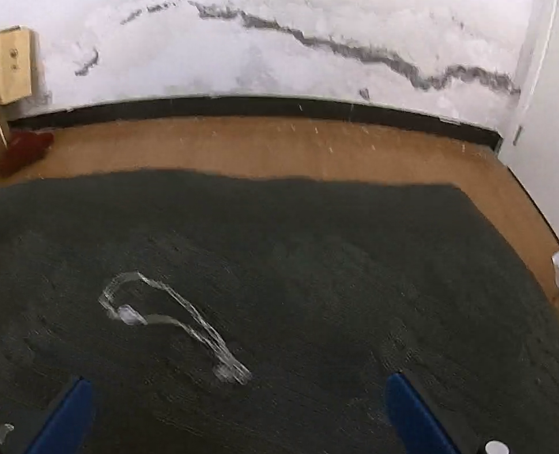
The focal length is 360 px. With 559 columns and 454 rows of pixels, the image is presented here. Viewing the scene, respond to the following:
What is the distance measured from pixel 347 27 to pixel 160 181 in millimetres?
1234

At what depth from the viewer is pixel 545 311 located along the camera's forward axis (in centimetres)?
30.3

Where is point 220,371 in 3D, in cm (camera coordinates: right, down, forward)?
(-4.2, 10.4, 23.8)

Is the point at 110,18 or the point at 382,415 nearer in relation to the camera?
the point at 382,415

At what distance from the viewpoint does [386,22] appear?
1248 mm

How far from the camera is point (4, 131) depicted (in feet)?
3.943

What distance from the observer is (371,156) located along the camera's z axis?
1.358 meters

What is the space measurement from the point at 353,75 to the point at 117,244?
4.486ft

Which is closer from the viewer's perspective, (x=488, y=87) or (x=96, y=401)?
(x=96, y=401)

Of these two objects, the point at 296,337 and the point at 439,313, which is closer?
the point at 296,337

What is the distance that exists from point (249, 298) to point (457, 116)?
162.3 cm

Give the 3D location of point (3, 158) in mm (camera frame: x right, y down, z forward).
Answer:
(-1164, -348, 1167)

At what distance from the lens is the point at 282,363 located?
0.812 feet

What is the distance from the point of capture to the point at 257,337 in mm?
262

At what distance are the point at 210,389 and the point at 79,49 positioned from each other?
5.190 ft

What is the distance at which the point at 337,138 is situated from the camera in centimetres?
143.7

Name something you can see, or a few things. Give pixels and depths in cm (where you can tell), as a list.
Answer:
- wooden floor [298, 149]: 134.8 cm
- mat [298, 276]: 31.1 cm
- necklace [178, 320]

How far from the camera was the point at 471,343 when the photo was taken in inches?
10.60
